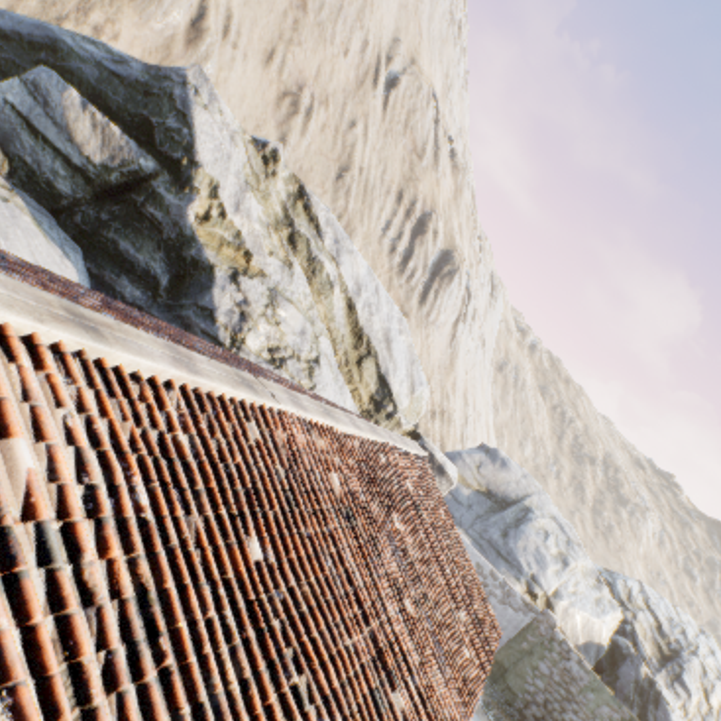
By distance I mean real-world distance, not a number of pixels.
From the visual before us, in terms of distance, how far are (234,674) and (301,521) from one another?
6.99ft

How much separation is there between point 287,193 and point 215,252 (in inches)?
177

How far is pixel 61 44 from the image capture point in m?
18.5

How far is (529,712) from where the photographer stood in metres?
18.5

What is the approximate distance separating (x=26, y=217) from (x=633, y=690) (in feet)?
75.7

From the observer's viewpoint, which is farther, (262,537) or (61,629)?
(262,537)

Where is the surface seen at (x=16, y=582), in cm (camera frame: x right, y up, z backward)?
(-145, -96, -266)

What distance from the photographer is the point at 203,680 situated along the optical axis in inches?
134

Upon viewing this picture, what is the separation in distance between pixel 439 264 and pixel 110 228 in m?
35.6

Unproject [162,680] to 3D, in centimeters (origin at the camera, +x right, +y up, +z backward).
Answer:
(-102, -167, -311)

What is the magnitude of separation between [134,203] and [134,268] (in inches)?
69.7

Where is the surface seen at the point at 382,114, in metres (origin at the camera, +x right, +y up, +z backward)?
(1.89, 17.94, -50.84)

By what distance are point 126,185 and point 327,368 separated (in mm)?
6637

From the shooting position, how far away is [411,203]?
49595 millimetres

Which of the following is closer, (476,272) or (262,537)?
(262,537)

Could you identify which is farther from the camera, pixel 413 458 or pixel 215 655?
pixel 413 458

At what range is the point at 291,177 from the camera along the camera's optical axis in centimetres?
2022

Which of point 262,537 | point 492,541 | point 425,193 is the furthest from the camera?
point 425,193

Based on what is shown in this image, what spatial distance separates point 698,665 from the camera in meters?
25.8

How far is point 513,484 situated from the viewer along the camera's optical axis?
2605 centimetres

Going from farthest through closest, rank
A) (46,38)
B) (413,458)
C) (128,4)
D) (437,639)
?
(128,4) → (46,38) → (413,458) → (437,639)

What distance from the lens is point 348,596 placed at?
5.92m

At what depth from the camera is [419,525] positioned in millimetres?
10209
